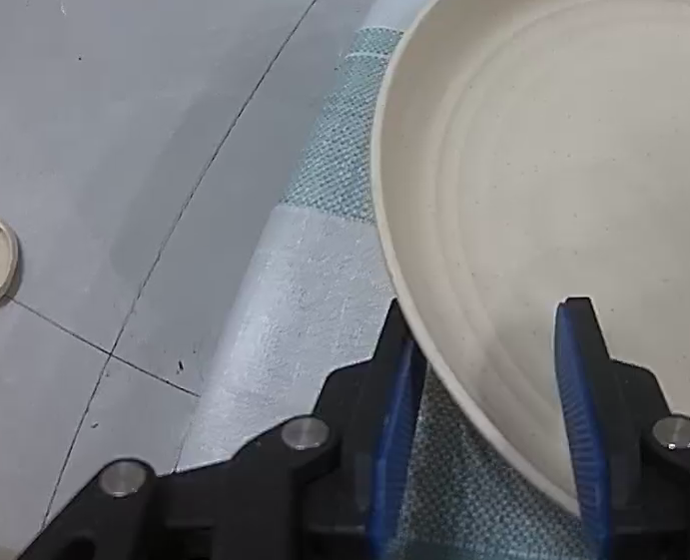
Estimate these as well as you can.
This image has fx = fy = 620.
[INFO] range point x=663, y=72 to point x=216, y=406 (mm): 155
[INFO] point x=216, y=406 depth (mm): 145
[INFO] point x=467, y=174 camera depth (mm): 145
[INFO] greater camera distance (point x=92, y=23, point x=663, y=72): point x=92, y=23
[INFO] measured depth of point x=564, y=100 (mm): 154
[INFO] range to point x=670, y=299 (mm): 132
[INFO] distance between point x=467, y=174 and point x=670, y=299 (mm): 59
